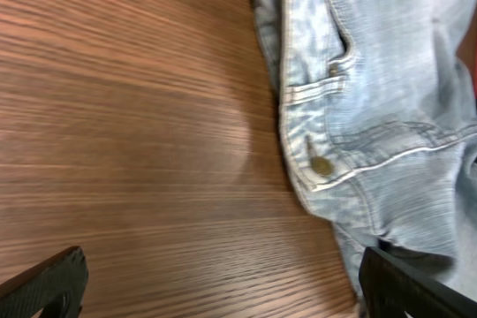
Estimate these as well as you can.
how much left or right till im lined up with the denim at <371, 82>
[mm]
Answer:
Right by 122 mm
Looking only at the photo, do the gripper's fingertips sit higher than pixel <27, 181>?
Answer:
No
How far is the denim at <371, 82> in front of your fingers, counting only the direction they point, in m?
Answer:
0.170 m
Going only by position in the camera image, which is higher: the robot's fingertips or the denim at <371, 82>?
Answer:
The denim at <371, 82>
